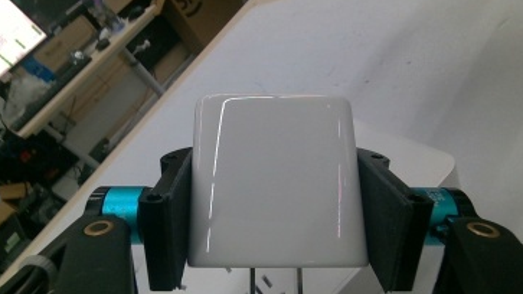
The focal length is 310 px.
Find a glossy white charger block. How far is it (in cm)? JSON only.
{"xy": [275, 208], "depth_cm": 7.4}
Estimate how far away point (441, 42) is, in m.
0.242
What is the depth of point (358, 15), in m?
0.332
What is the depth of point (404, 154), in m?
0.161
